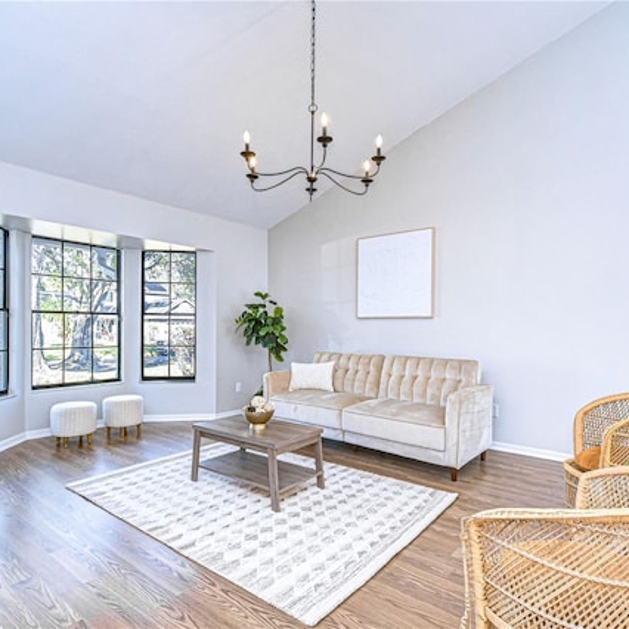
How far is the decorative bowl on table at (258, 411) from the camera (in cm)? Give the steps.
Opposite edges: (269, 402), (249, 426)
True size ≈ 23.9 cm
Size in the image = sqrt((269 - 249)^2 + (426 - 402)^2) = 31 px
Focal length ≈ 440 px
Depth = focal length * true size / size in the image = 440 * 23.9 / 31 = 339.2 cm
